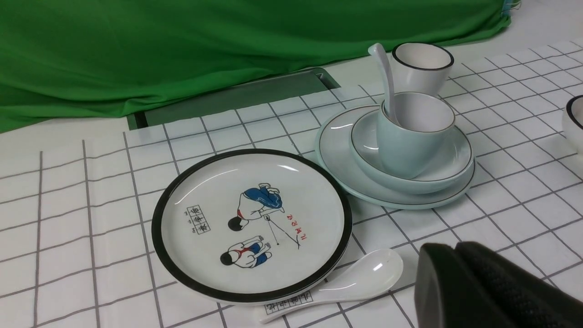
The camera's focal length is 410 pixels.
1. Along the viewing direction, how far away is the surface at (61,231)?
15.7in
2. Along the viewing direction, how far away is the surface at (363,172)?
18.1in
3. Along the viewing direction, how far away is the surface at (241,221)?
16.0in
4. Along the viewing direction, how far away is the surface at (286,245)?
15.2in
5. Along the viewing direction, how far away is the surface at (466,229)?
16.4in
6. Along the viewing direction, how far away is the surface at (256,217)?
16.2in
